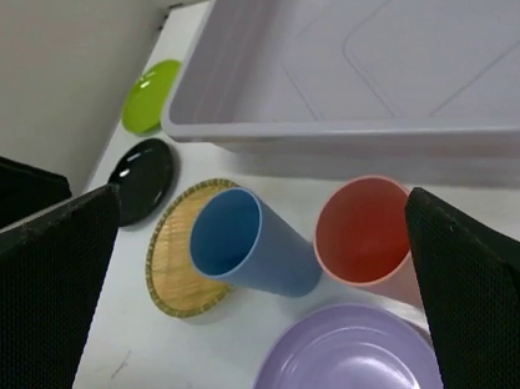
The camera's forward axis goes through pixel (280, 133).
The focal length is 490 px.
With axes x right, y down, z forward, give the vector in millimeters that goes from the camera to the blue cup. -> (-16, 95, 426)
